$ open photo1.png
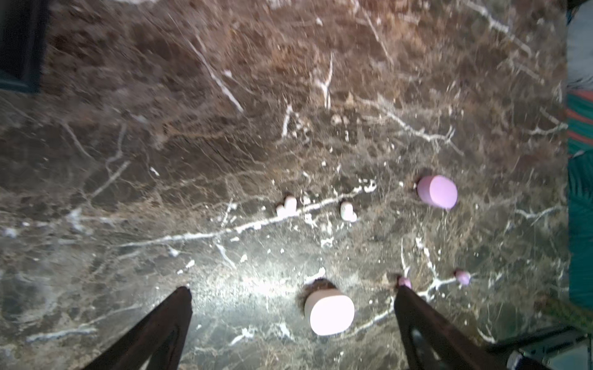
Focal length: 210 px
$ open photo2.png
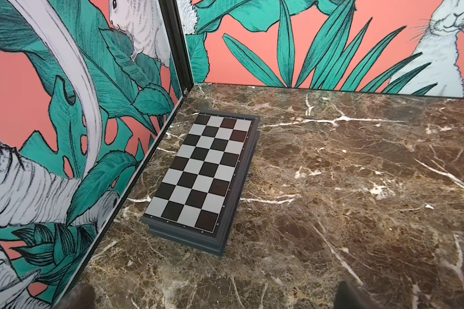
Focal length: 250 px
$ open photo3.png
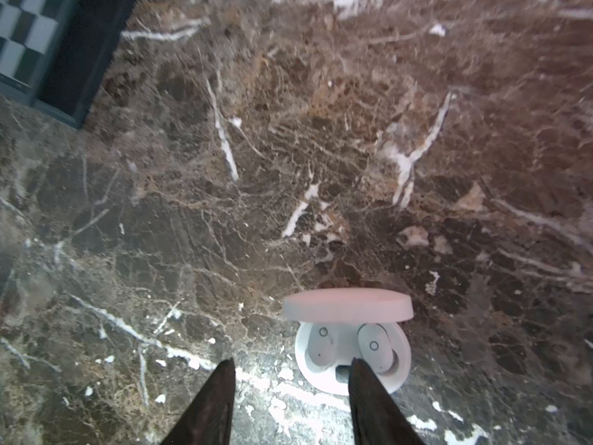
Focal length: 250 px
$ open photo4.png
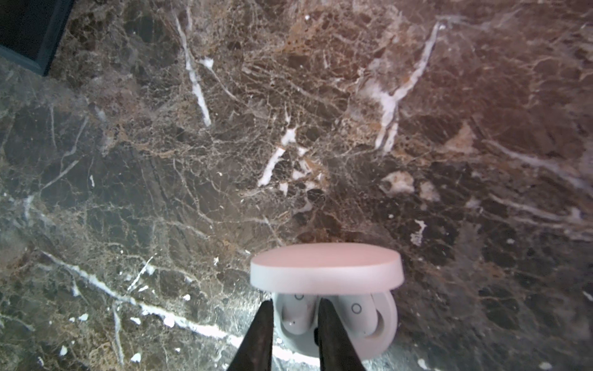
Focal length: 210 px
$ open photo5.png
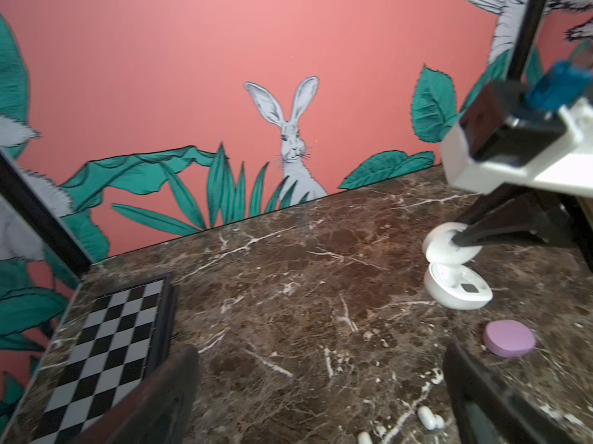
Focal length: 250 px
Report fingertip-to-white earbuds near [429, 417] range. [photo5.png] The white earbuds near [429, 417] are 292mm away.
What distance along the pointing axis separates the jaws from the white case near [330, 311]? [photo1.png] Something like 90mm.
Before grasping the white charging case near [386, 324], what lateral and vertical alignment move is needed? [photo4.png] Jog 42mm to the right and 3mm down.
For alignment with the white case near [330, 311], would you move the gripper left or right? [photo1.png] Hmm, right.
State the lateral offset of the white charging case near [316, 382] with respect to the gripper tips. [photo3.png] Looks like 15mm to the right.
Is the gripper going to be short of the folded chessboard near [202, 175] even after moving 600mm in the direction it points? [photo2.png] Nope.
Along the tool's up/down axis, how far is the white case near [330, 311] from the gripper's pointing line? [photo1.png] Around 152mm down, I think.
